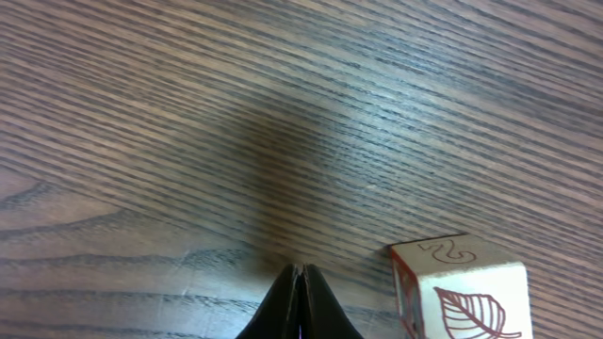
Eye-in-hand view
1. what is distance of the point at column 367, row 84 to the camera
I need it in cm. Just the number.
11.1
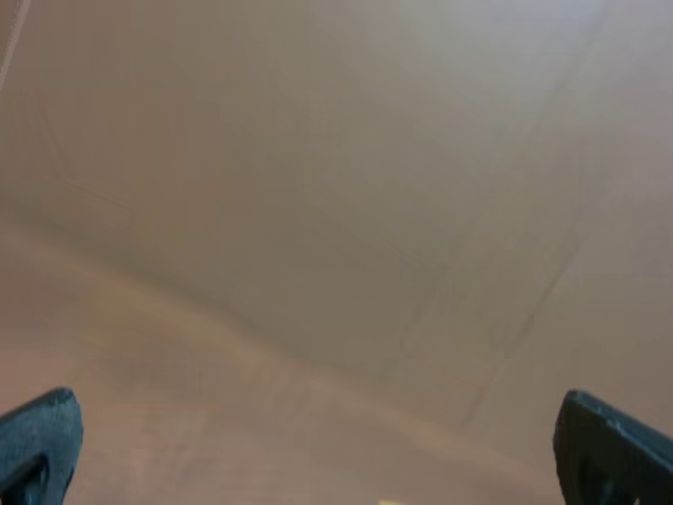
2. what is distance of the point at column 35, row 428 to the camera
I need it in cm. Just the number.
7.4
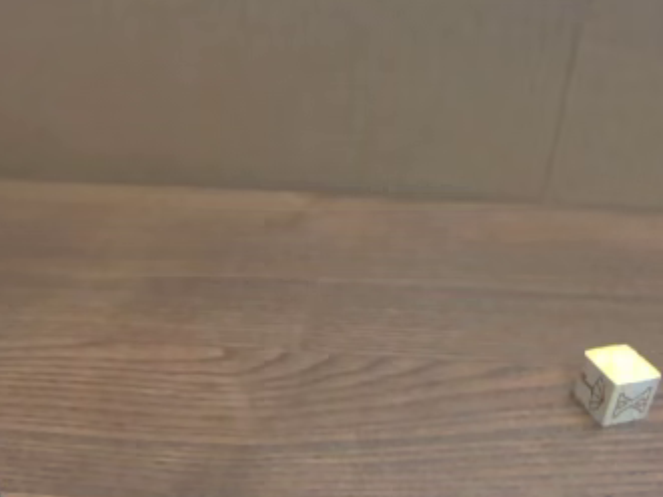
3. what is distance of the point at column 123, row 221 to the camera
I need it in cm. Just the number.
54.7
